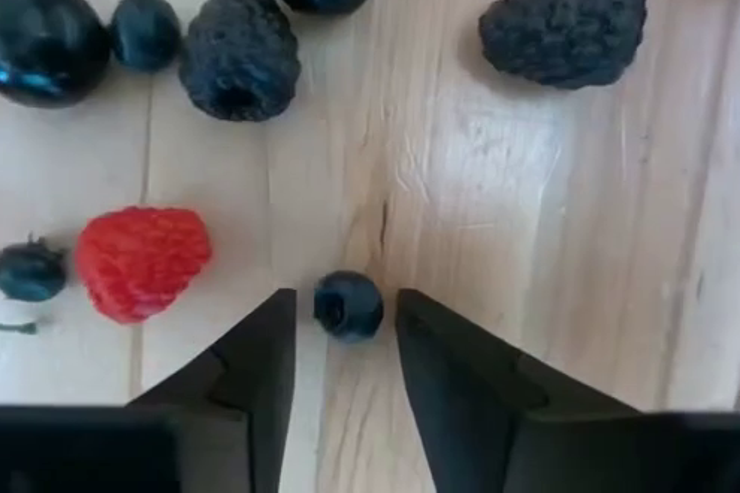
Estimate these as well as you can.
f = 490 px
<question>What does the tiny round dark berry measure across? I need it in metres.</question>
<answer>My estimate is 0.014 meters.</answer>
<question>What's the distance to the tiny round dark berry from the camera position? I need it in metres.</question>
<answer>Approximately 0.099 meters.</answer>
